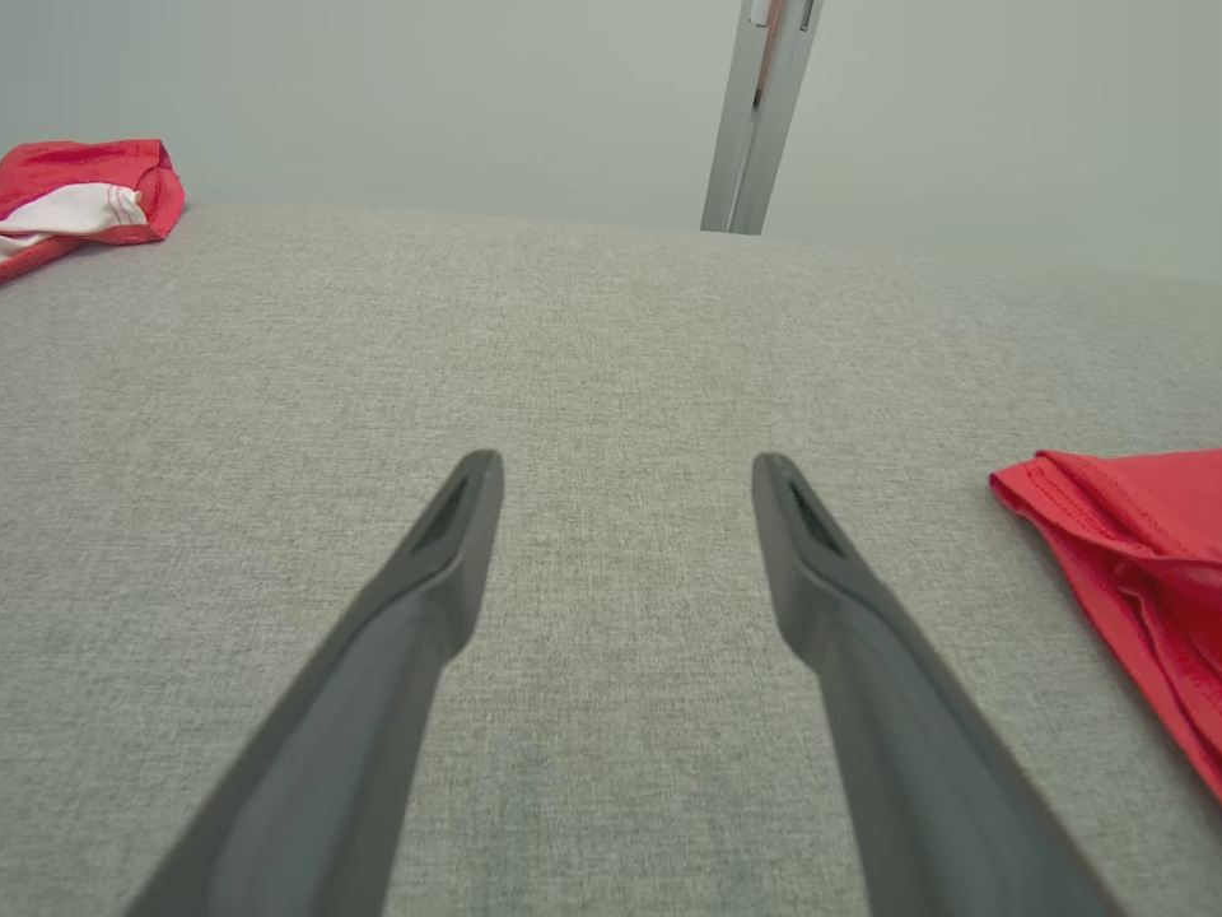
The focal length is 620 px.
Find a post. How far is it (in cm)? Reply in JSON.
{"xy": [756, 115], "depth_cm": 66.3}
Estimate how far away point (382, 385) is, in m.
0.25
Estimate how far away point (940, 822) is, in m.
0.06
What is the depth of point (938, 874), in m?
0.05
